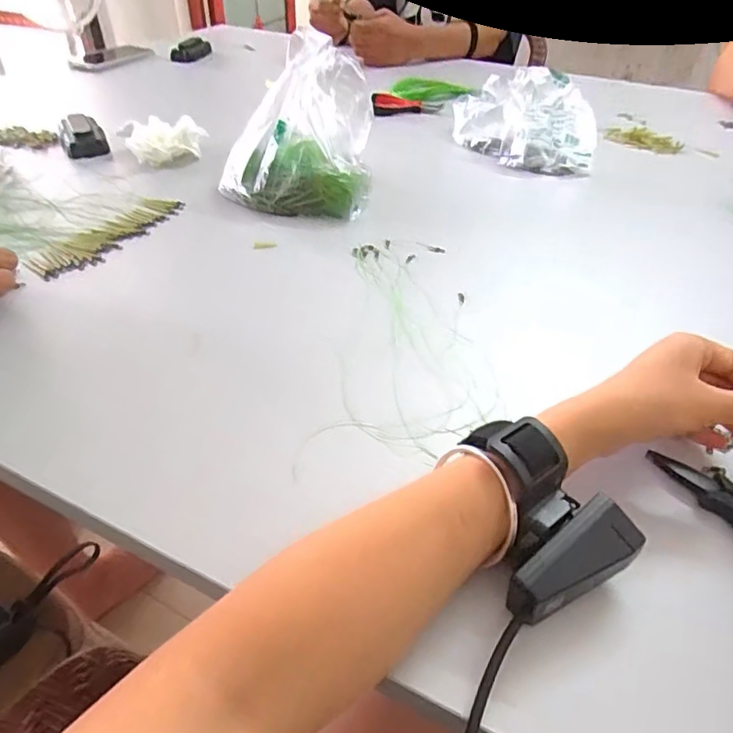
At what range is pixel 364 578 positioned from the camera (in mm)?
225

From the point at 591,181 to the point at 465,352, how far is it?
0.40 metres

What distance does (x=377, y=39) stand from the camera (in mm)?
1031

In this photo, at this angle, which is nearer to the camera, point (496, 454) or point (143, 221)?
point (496, 454)

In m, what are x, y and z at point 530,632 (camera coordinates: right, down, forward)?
(0.079, 0.128, 0.260)

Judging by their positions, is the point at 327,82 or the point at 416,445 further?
the point at 327,82

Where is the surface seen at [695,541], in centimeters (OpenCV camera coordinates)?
(18.5, 9.8, 30.2)

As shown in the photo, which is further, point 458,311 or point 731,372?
point 458,311

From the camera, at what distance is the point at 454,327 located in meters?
0.44

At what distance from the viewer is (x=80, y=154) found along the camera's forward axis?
2.265ft

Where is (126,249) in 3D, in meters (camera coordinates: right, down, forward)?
(-0.234, -0.115, 0.527)

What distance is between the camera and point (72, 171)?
2.189 ft

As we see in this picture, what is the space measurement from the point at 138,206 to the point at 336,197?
0.715 feet

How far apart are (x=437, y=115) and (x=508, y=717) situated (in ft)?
2.66

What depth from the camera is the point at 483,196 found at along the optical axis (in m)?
0.66

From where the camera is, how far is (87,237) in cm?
53.5

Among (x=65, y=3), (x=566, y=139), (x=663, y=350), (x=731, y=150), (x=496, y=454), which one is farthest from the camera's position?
(x=65, y=3)

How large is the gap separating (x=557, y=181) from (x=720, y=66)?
57.2 cm

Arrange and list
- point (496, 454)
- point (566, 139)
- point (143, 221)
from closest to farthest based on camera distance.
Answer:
point (496, 454) → point (143, 221) → point (566, 139)

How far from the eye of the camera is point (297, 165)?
575mm

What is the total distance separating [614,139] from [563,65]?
1097 millimetres

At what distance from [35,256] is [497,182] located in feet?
1.71

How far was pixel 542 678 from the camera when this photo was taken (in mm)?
250
